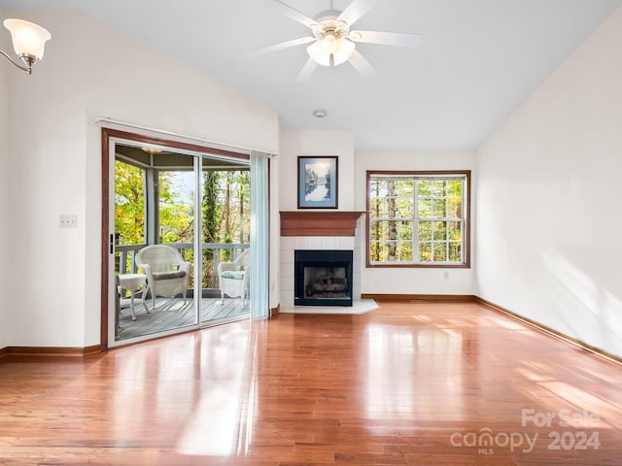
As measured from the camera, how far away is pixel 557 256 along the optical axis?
370 cm

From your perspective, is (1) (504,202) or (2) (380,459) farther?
(1) (504,202)

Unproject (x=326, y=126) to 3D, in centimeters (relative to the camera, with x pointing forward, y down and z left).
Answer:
(502, -159, -23)

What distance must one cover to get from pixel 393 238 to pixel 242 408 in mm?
4326

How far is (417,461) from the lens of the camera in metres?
1.66

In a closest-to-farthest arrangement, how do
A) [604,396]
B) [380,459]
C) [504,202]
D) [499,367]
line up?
[380,459], [604,396], [499,367], [504,202]

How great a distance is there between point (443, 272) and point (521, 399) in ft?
11.8

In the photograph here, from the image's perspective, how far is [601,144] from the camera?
312cm

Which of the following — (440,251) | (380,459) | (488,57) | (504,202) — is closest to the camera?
(380,459)

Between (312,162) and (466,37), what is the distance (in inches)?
100.0

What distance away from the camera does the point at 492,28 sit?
3.13 meters

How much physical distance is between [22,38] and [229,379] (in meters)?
2.45

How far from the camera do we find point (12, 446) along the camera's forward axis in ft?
5.83

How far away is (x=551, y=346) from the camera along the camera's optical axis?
344 centimetres

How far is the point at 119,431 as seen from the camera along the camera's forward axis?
190 centimetres

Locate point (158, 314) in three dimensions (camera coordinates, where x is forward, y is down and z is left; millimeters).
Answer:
(3844, 930, 1743)

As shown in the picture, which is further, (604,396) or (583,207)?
(583,207)

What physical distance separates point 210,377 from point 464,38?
12.6 feet

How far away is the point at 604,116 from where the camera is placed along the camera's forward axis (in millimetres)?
3086

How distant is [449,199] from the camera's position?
5.86 meters

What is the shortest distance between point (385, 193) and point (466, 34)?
9.76ft

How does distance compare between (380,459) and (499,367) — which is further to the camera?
(499,367)

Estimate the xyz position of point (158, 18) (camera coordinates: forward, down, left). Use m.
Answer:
(3.08, -1.97, 1.40)
